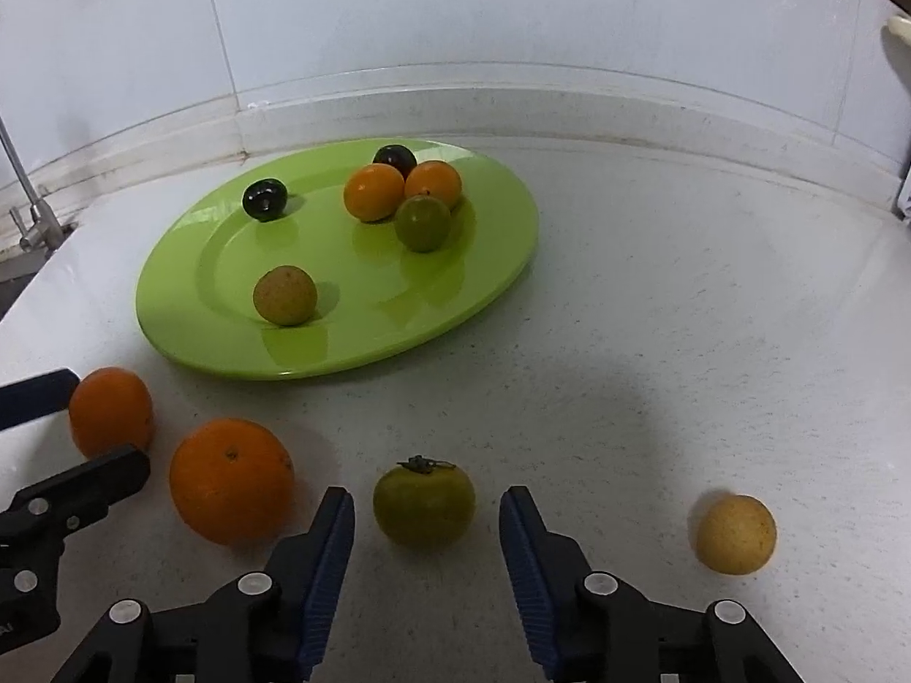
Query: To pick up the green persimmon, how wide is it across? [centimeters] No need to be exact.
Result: 3
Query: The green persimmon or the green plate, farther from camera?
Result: green plate
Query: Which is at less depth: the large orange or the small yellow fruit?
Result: small yellow fruit
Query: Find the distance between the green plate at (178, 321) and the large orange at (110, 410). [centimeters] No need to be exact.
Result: 7
